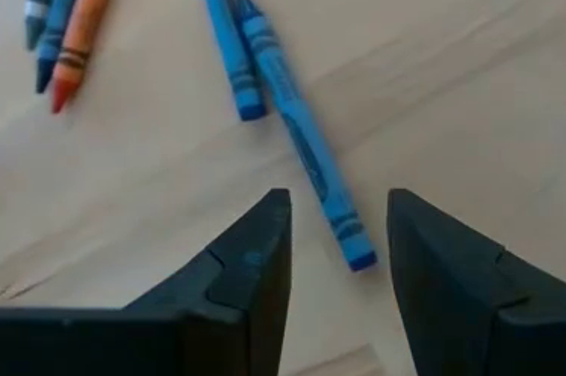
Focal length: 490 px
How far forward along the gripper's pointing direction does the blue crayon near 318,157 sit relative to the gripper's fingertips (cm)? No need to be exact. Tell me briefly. Approximately 3cm.
